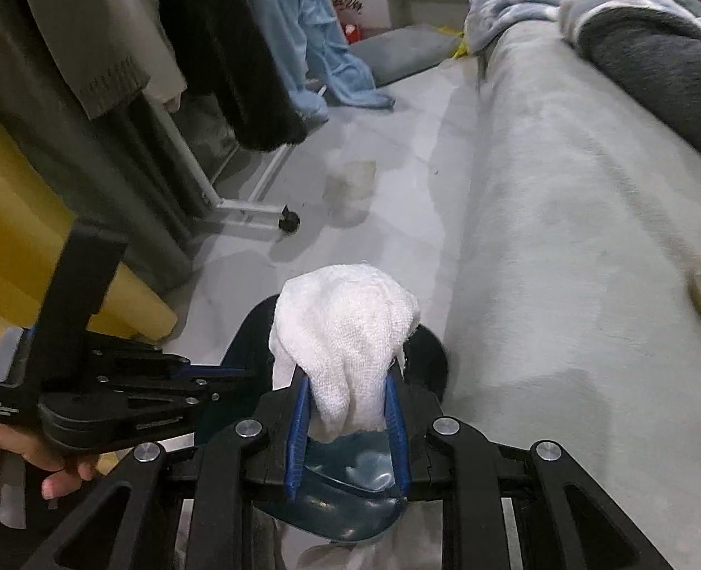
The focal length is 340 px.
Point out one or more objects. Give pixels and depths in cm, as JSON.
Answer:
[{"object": "white rag", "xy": [342, 338], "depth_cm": 11.6}]

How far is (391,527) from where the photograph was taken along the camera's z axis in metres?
0.23

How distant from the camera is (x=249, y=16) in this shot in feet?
1.07

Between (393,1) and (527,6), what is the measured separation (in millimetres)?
1089

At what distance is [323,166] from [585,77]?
71.5cm

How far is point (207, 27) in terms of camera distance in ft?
1.05

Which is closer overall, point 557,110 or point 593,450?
point 593,450

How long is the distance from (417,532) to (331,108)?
1138 millimetres

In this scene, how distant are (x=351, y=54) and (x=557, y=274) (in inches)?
47.53

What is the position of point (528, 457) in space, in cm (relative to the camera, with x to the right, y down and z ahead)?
(4.3, 4.3, 6.8)

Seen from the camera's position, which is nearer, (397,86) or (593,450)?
(593,450)

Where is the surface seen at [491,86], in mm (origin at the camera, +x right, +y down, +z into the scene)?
(240, -333, 472)

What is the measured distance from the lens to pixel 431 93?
999mm

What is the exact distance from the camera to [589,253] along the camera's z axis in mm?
167

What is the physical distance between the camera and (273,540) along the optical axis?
1.520 ft

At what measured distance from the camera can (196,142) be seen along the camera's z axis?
25.83 inches

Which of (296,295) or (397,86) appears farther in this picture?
(397,86)

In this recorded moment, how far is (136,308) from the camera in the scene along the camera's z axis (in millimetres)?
588
